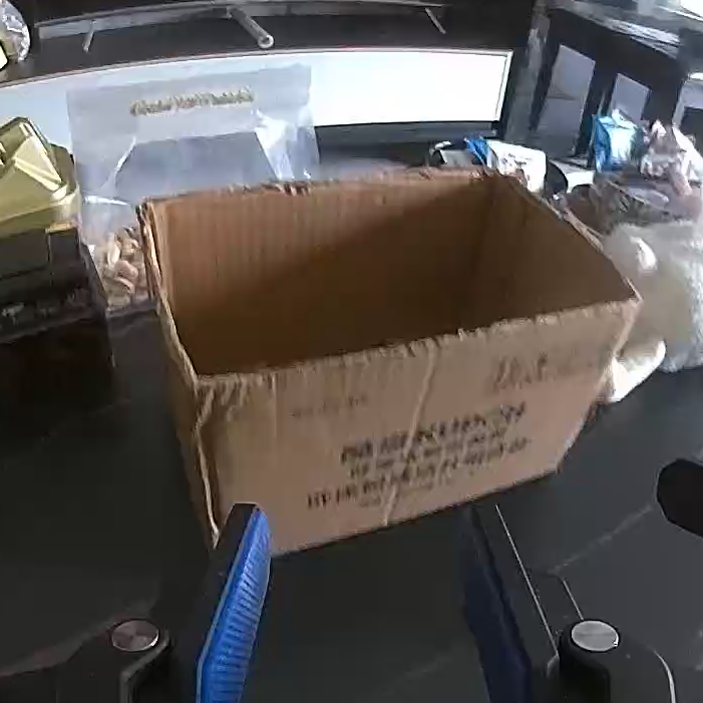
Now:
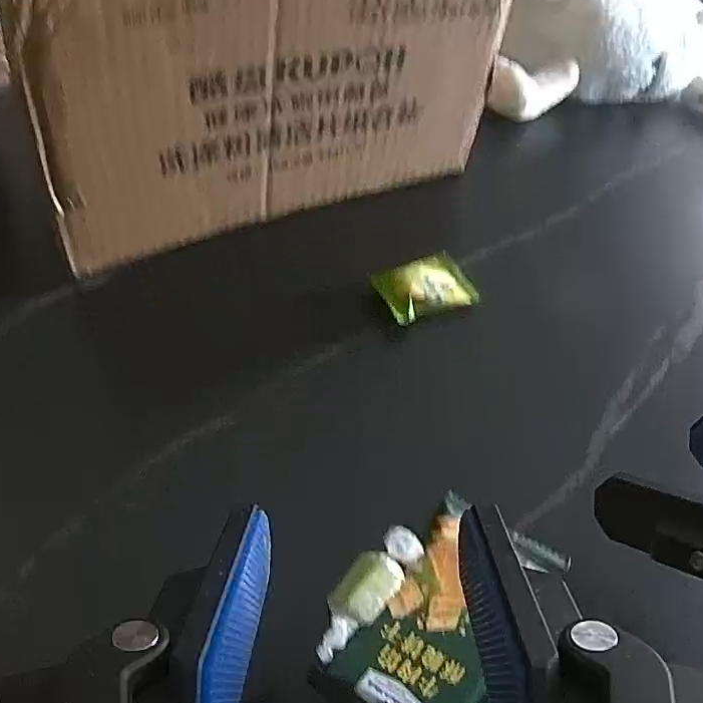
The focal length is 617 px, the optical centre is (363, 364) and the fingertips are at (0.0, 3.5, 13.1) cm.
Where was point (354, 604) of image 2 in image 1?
out of view
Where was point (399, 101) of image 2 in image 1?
[512, 439]
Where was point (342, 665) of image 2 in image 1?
out of view
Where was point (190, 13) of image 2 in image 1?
[351, 405]
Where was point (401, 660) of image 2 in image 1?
out of view
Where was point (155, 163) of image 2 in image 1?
[304, 502]
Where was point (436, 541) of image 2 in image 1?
out of view
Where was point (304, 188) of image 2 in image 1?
[422, 503]
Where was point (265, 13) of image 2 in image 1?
[414, 398]
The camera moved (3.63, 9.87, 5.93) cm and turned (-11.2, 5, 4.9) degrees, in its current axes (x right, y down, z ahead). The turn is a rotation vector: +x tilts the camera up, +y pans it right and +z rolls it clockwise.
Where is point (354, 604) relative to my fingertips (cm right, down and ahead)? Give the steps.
In image 1: out of view, so can't triangulate
Estimated depth ≈ 18.5 cm
Right of the camera ≈ -0.3 cm
Down from the camera ≈ 7.6 cm
From the fingertips = (right, down, depth) − fingertips = (-0.3, 7.6, 18.5) − (0.0, 3.5, 13.1) = (-0.3, 4.1, 5.4) cm
If I closed now, would that point be between the fingertips? no
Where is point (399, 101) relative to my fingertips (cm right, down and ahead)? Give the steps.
In image 1: (512, 439)
Lens distortion: too large to triangulate
Estimated depth ≈ 28.4 cm
Right of the camera ≈ 1.8 cm
Down from the camera ≈ -12.9 cm
From the fingertips = (right, down, depth) − fingertips = (1.8, -12.9, 28.4) − (0.0, 3.5, 13.1) = (1.8, -16.4, 15.3) cm
If I closed now, would that point be between the fingertips? no
